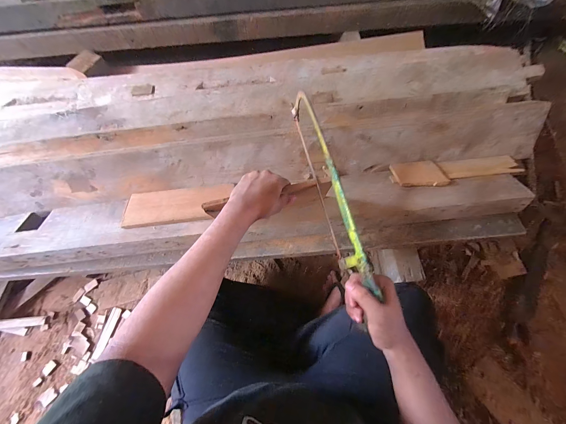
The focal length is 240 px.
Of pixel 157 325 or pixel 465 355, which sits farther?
pixel 465 355

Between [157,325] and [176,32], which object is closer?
[157,325]

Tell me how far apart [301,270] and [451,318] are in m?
0.496

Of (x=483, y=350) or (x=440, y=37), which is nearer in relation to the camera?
(x=483, y=350)

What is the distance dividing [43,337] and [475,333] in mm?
1390

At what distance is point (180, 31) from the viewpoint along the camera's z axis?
881 millimetres

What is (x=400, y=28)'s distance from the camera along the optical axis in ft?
2.904

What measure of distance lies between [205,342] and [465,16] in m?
1.348

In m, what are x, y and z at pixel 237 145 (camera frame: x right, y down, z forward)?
(-0.110, -0.159, 0.573)

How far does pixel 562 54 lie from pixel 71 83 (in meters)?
2.173

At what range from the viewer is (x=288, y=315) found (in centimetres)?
76.2

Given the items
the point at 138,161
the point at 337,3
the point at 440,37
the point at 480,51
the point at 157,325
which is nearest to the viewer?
the point at 157,325

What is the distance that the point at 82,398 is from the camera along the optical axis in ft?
0.717

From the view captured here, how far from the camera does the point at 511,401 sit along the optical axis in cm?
67.4

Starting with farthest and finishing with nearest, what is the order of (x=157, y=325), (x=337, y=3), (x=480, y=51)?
1. (x=337, y=3)
2. (x=480, y=51)
3. (x=157, y=325)

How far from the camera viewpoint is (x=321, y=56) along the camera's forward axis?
31.15 inches

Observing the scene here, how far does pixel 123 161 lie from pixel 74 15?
665mm

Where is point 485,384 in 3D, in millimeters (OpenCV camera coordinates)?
(591, 502, 695)

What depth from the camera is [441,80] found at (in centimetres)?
65.8

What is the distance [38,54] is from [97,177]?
76.5cm

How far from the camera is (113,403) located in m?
0.233

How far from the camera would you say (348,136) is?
22.83 inches

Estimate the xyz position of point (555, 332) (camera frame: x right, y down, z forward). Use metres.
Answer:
(0.884, 0.393, 0.775)
